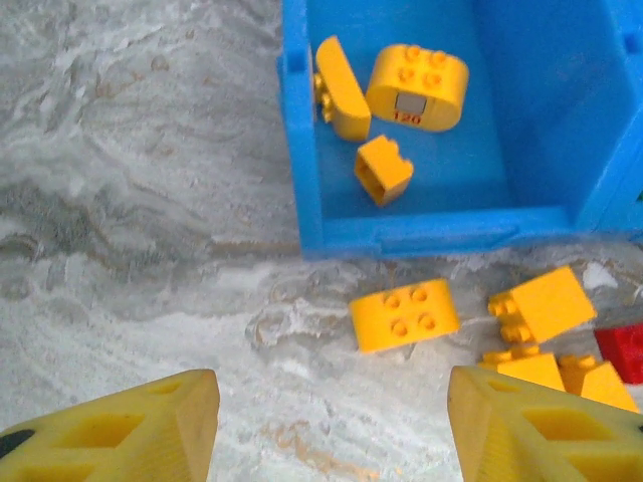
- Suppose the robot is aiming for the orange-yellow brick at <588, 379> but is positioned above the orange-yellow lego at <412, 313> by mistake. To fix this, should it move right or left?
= right
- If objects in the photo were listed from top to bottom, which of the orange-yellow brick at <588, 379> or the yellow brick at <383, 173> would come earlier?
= the yellow brick
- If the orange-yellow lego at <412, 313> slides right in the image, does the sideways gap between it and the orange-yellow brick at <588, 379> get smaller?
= yes
